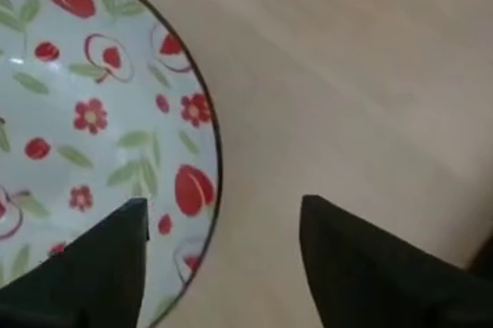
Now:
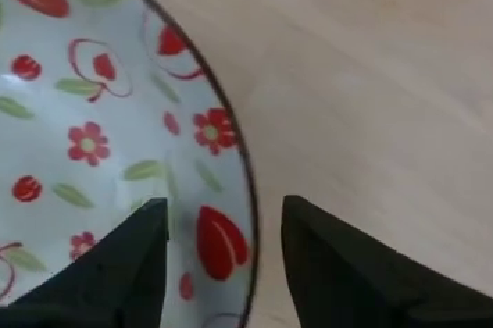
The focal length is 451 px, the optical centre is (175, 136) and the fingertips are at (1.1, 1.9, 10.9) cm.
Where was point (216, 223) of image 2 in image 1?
[191, 175]
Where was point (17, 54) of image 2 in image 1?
[41, 41]
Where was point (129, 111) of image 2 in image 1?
[128, 92]
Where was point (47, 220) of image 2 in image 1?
[52, 175]
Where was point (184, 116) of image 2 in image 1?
[173, 98]
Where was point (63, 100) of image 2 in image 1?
[73, 80]
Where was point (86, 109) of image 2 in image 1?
[92, 88]
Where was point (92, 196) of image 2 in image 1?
[90, 158]
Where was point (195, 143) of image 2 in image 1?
[180, 118]
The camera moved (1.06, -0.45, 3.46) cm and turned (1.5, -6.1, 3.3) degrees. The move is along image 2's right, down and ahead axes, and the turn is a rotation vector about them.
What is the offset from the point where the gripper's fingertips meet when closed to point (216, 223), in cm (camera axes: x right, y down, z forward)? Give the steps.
Match in image 1: (191, 175)
Lens distortion: small
Without the rotation = (191, 175) rotated by (-1.5, 6.1, -3.3) degrees = (242, 185)
Disparity in y = 185 - 223 = -38 px
Pixels from centre = 185 - 136 = 49 px
Depth = (focal length × move down - pixels from centre × move ahead) / disparity = (451 × (-0.45) - 49 × 3.46) / (-38) = (-202.95 - 169.54) / (-38) = -372.49 / (-38) = 9.8 cm
Right of the camera = (x - centre x) × depth / focal length = (216 - 175) × 9.8 / 451 = 0.9 cm
Down from the camera = (y - centre y) × depth / focal length = (223 - 136) × 9.8 / 451 = 1.9 cm
From the fingertips = (right, down, depth) - fingertips = (0.9, 1.9, 9.8) - (1.1, 1.9, 10.9) = (-0.2, 0.0, -1.1) cm
Is that point where the fingertips would close? yes
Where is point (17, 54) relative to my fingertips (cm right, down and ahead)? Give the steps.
Match in image 1: (41, 41)
Lens distortion: small
Without the rotation = (41, 41) rotated by (-1.5, 6.1, -3.3) degrees = (88, 62)
Disparity in x = 88 - 17 = 71 px
Pixels from centre = 88 - 175 = -87 px
Depth = (focal length × move right - pixels from centre × move ahead) / disparity = (451 × 1.06 - (-87) × 3.46) / 71 = (478.06 - (-301.02)) / 71 = 779.08 / 71 = 11.0 cm
Right of the camera = (x - centre x) × depth / focal length = (17 - 175) × 11.0 / 451 = -3.9 cm
Down from the camera = (y - centre y) × depth / focal length = (54 - 136) × 11.0 / 451 = -2.0 cm
From the fingertips = (right, down, depth) - fingertips = (-3.9, -2.0, 11.0) - (1.1, 1.9, 10.9) = (-5.0, -3.9, 0.1) cm
Is that point where the fingertips would close? no
